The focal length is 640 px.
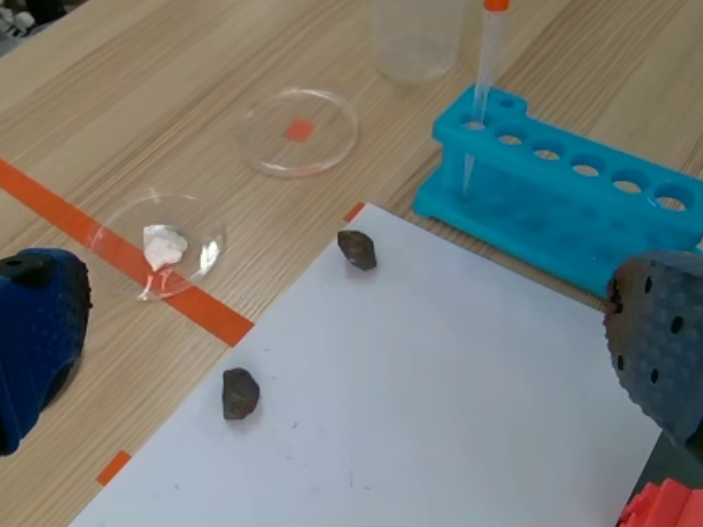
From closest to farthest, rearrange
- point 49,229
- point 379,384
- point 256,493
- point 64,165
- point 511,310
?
point 256,493 < point 379,384 < point 511,310 < point 49,229 < point 64,165

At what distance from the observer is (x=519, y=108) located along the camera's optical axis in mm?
378

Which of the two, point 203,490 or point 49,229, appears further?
point 49,229

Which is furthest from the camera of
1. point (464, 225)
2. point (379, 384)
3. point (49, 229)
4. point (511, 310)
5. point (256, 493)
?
point (49, 229)

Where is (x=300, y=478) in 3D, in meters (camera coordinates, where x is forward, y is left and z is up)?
(0.318, 0.026, -0.108)

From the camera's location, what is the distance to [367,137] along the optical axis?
475 mm

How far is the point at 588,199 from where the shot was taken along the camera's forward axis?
34.0cm

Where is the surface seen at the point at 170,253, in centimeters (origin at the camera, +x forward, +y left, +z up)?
(39.8, 11.5, 0.6)

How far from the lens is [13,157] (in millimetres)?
479

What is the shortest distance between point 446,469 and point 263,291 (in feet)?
0.491

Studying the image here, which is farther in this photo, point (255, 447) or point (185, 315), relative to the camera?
point (185, 315)

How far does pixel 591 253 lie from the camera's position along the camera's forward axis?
37.8 cm

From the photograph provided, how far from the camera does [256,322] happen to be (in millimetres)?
378

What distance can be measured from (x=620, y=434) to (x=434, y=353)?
100 mm

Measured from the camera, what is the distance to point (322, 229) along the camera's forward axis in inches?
16.60

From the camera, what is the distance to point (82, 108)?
513 mm

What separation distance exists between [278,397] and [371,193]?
16.1 cm

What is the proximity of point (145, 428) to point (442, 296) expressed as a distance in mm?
185

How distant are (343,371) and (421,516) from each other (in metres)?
0.087

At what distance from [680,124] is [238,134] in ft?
1.033

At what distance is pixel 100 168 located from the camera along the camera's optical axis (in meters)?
0.467

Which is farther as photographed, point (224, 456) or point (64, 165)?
point (64, 165)

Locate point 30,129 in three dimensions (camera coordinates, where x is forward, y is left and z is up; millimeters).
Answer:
(499, 260, 109)
